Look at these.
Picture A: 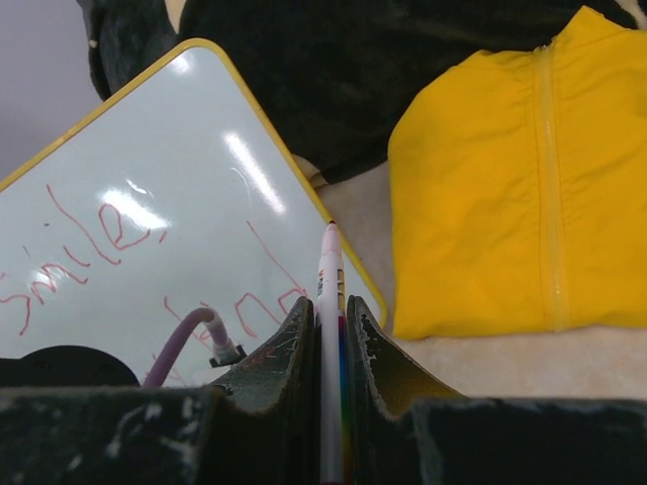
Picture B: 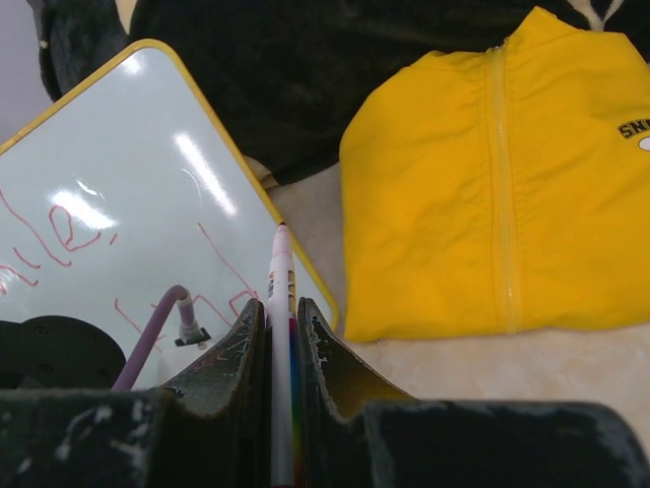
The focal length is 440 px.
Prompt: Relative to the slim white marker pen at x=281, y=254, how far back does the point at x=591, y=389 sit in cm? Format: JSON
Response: {"result_cm": 13.5}

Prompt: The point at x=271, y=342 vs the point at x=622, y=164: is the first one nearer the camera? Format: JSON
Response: {"result": true}

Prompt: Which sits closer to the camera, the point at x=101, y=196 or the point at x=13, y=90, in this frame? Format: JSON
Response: {"result": "point at x=101, y=196"}

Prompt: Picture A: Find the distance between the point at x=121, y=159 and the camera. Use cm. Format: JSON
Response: {"result_cm": 36.1}

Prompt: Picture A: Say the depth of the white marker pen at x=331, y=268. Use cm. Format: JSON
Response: {"result_cm": 15.7}

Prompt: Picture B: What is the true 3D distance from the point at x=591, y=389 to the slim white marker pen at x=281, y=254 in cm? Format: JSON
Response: {"result_cm": 25.7}

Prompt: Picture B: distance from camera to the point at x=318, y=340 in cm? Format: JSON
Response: {"result_cm": 10.5}

